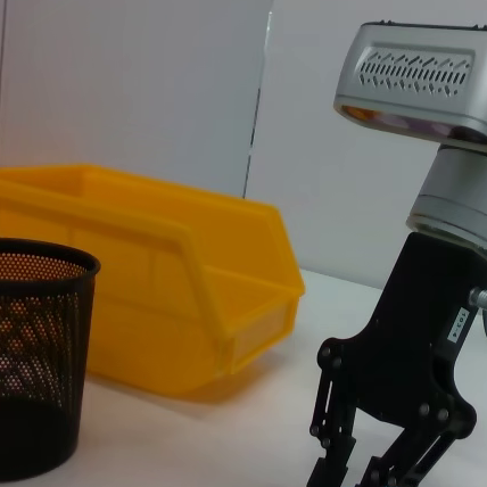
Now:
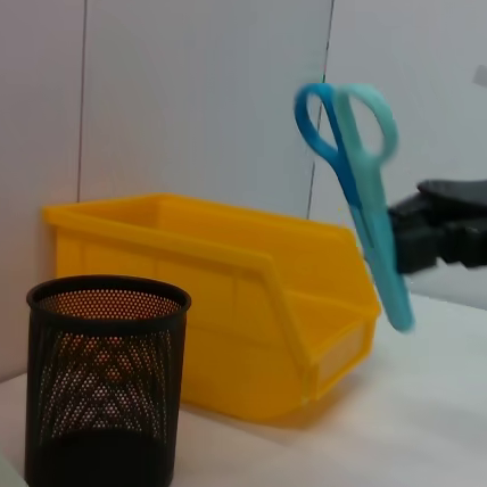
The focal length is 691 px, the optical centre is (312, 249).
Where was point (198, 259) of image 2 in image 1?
[115, 228]
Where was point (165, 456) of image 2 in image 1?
[67, 425]
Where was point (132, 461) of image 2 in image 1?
[31, 427]
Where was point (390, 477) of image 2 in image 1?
[301, 451]
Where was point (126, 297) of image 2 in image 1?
[34, 262]
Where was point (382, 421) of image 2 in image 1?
[300, 398]
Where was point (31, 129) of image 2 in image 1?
out of view
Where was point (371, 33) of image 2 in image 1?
[312, 18]
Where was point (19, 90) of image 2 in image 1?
out of view
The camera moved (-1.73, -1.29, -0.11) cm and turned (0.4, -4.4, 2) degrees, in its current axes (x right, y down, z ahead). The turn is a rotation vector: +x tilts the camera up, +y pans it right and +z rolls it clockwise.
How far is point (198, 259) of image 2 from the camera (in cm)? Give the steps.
Match in image 1: (115, 228)
Lens distortion: small
Without the rotation = (115, 228) rotated by (-0.4, 4.4, -2) degrees = (171, 239)
Shift in x = 171 - 198 = -27 px
Pixels from centre = 171 - 312 = -141 px
Depth = (focal length × move right - pixels from centre × move ahead) / shift = (691 × (-1.73) - (-141) × (-0.11)) / (-27) = (-1195.43 - 15.51) / (-27) = -1210.94 / (-27) = 44.8 cm
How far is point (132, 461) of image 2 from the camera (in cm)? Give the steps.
Match in image 1: (31, 427)
Lens distortion: small
Without the rotation = (31, 427) rotated by (-0.4, 4.4, -2) degrees = (97, 436)
Shift in x = 97 - 132 = -35 px
Pixels from centre = 97 - 312 = -215 px
Depth = (focal length × move right - pixels from centre × move ahead) / shift = (691 × (-1.73) - (-215) × (-0.11)) / (-35) = (-1195.43 - 23.65) / (-35) = -1219.08 / (-35) = 34.8 cm
